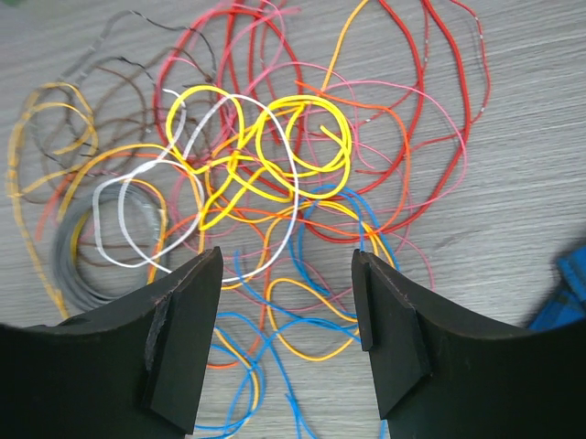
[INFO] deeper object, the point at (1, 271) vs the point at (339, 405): the point at (1, 271)
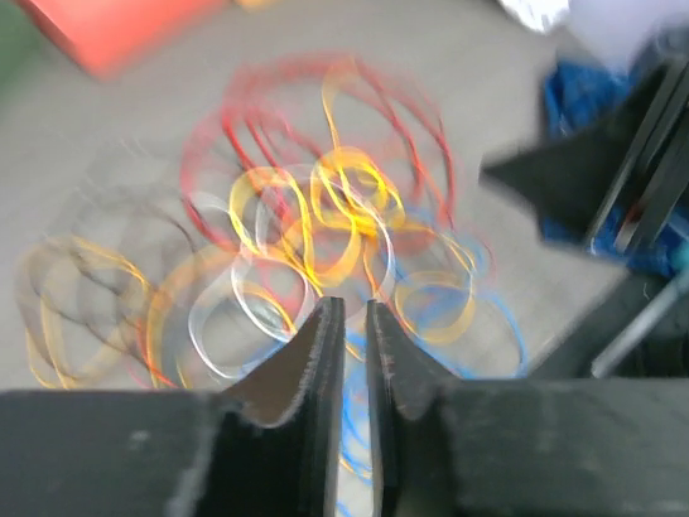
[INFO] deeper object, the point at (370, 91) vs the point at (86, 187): the point at (370, 91)
